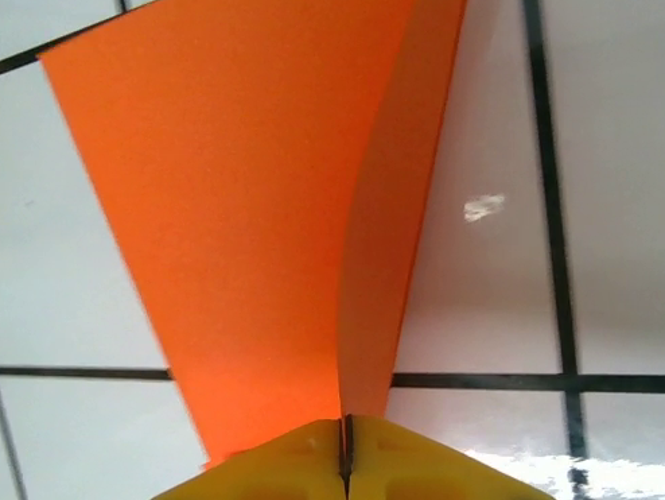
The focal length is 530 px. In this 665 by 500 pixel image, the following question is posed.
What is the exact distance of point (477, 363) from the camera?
11.9 centimetres

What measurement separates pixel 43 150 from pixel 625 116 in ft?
0.518

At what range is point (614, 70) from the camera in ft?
0.320

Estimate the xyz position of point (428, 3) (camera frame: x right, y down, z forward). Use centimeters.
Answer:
(1.8, -4.6, 9.8)

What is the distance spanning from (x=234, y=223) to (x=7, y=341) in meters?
0.130

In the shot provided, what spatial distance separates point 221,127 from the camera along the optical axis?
105mm

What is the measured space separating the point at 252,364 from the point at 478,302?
5.2cm

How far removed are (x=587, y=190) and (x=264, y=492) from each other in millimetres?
81

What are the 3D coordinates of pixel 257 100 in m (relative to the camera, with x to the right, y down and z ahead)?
(-0.014, -0.029, 0.103)

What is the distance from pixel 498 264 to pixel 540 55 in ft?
0.139

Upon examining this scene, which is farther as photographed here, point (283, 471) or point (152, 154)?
point (152, 154)

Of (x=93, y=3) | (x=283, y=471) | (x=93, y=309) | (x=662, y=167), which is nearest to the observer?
(x=283, y=471)

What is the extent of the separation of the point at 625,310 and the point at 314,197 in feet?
0.216

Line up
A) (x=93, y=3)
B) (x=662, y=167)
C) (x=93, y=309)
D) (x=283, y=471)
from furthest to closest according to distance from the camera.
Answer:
(x=93, y=309)
(x=93, y=3)
(x=662, y=167)
(x=283, y=471)

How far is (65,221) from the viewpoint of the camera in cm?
16.6

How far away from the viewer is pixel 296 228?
111 millimetres

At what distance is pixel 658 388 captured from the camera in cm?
10.5

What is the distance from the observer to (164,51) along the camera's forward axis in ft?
0.333

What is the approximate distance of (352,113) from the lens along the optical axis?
103mm

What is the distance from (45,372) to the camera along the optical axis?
0.604 feet

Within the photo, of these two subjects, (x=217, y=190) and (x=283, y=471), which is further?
(x=217, y=190)

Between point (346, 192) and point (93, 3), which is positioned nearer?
point (346, 192)

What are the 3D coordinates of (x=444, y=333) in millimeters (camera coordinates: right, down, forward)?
(26, 19, 121)
